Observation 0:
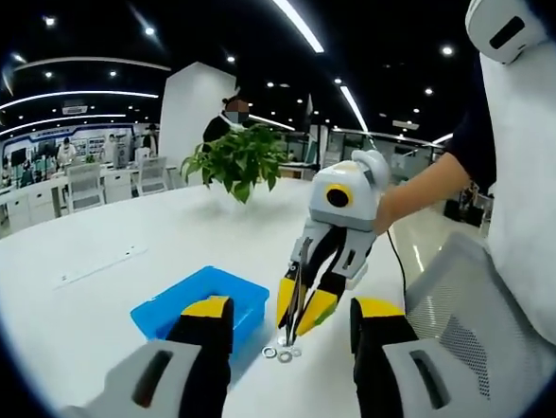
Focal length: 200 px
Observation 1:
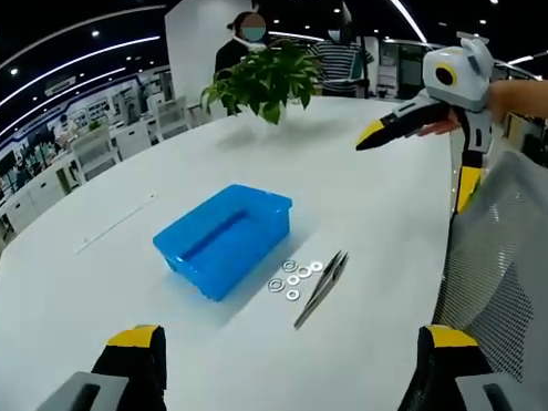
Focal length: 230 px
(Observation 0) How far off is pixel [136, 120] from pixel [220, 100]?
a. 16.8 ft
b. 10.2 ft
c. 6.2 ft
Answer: b
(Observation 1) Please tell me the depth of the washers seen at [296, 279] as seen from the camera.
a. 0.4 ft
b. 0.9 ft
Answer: b
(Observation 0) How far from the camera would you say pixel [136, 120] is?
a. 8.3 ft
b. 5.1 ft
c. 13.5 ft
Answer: c
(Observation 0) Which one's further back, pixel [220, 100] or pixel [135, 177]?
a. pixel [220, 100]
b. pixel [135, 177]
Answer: a
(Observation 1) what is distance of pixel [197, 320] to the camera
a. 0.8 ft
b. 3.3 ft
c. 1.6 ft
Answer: a
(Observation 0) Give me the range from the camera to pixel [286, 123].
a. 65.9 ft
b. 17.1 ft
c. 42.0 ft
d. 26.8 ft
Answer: b
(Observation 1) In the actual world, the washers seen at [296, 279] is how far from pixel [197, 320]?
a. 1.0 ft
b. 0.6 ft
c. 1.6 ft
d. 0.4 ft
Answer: d
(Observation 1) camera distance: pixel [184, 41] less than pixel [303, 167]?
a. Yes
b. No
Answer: b
